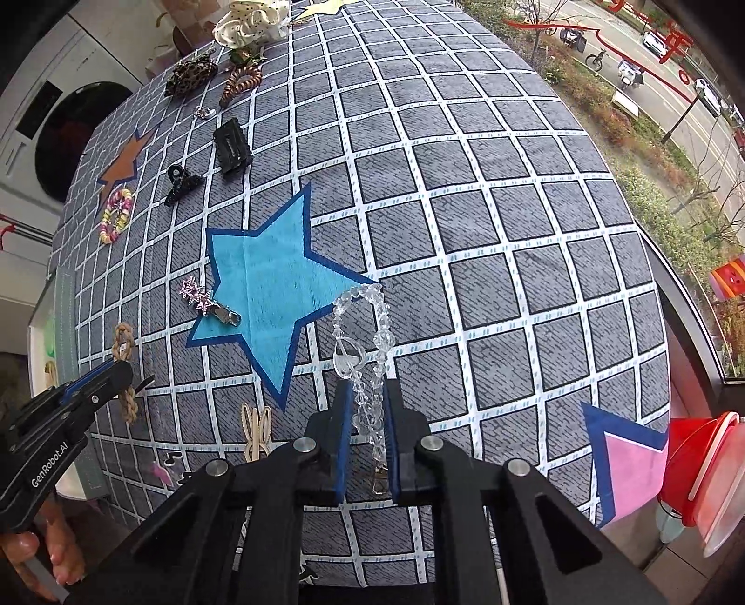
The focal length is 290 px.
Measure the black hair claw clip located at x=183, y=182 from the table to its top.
approximately 0.8in
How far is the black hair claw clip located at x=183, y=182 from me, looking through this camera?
approximately 7.3in
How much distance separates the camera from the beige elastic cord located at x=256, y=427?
approximately 6.1in
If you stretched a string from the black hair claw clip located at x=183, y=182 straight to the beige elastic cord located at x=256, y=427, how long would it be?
approximately 8.0in
